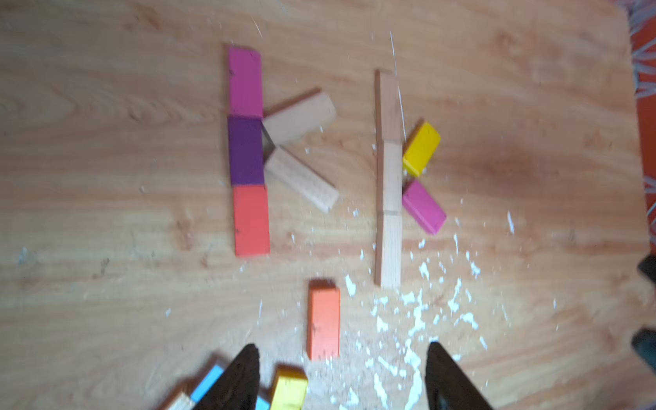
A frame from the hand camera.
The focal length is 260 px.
| depth at the magenta near 245,82 (inches) | 9.9 |
| pixel 315,7 depth (inches) | 11.6 |
| the magenta near 245,82 / pixel 514,242 distance (inches) | 15.3 |
| pixel 294,221 z-depth (inches) | 10.6 |
